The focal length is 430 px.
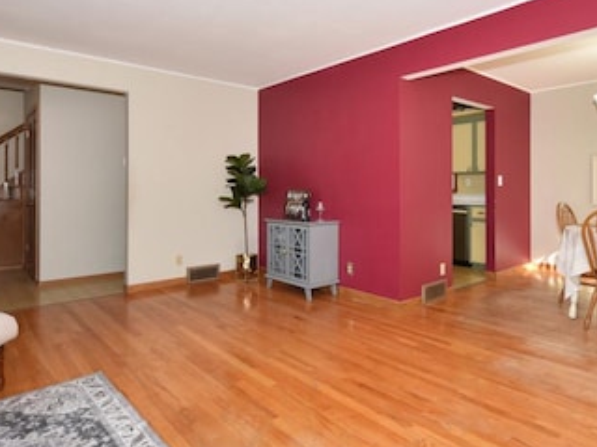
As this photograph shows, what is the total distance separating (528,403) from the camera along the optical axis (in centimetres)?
225

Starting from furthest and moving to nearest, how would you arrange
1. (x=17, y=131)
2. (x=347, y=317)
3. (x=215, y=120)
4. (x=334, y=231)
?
(x=17, y=131)
(x=215, y=120)
(x=334, y=231)
(x=347, y=317)

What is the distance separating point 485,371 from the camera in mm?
2658

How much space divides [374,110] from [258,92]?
217 centimetres

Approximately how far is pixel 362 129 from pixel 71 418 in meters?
3.16

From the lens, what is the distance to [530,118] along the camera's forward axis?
5519 mm

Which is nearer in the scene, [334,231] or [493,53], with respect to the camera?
[493,53]

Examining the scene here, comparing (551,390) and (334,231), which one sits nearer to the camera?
(551,390)

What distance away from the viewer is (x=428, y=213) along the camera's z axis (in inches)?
165

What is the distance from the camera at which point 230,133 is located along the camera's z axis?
220 inches

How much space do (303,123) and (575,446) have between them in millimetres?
4007

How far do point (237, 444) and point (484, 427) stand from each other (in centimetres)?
116

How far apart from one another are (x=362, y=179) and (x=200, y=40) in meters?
1.99

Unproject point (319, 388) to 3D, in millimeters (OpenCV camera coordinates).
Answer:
(162, 930, 2603)

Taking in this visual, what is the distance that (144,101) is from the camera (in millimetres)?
4949

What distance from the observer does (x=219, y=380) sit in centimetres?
279

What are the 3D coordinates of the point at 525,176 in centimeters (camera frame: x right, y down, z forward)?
(317, -67, 551)

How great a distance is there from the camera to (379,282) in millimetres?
4229

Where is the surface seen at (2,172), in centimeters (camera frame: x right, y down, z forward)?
(-410, -80, 686)

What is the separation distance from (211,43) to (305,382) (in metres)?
3.02

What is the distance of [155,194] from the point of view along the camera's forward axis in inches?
202

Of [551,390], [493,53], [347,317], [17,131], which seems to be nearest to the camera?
[551,390]

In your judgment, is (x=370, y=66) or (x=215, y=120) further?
(x=215, y=120)
